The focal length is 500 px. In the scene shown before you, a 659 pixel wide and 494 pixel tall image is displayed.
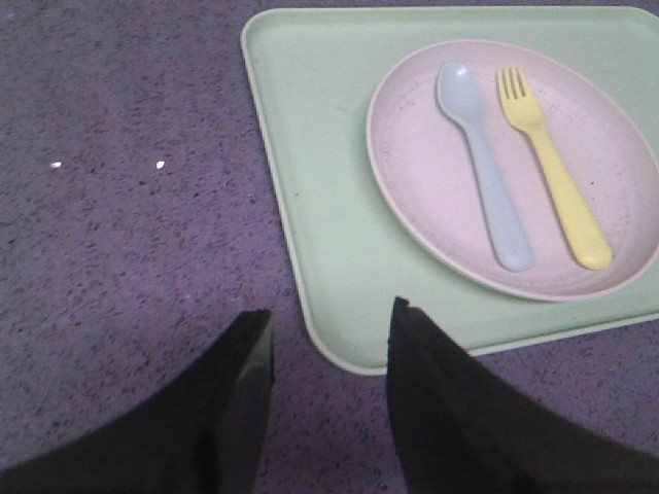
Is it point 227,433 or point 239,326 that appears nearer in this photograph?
point 227,433

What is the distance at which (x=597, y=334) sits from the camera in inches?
11.91

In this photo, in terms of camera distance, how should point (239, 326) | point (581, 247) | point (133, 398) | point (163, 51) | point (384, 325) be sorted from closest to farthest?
point (239, 326), point (133, 398), point (384, 325), point (581, 247), point (163, 51)

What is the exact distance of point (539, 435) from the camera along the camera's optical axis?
6.6 cm

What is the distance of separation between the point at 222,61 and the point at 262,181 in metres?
0.101

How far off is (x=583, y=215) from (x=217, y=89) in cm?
25.0

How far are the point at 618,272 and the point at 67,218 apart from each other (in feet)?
1.036

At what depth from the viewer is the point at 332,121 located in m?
0.340

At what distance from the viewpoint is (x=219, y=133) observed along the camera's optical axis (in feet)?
1.055

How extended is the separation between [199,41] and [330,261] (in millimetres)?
187

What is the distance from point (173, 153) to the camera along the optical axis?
12.13 inches

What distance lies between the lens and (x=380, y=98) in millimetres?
325

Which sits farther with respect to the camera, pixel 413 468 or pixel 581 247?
pixel 581 247

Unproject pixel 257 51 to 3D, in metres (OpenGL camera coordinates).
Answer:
(-0.051, 0.121, -0.356)

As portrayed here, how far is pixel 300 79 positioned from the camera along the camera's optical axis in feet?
1.159

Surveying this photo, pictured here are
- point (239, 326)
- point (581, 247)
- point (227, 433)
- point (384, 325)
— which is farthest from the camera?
point (581, 247)

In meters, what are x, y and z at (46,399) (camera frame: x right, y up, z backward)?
(-0.130, -0.081, -0.234)

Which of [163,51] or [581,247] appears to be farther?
[163,51]

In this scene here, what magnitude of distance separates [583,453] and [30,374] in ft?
0.815

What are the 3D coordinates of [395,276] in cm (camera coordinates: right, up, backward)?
(3.8, -3.1, -29.5)

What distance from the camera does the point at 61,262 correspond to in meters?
0.264

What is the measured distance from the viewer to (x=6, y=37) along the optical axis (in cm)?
32.6

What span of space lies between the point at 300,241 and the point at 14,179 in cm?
16.1
